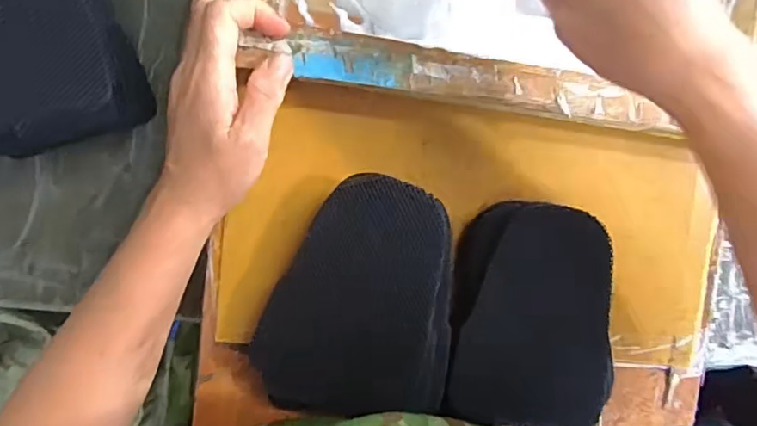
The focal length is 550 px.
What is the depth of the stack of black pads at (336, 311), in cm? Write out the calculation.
Opposite edges: (353, 175), (352, 417)
Real span ≈ 15.6 cm
Span in pixels = √((353 − 352)² + (417 − 175)²) = 242 px
Distance from the camera = focal length × real span / span in pixels = 550 × 15.6 / 242 = 35.5 cm
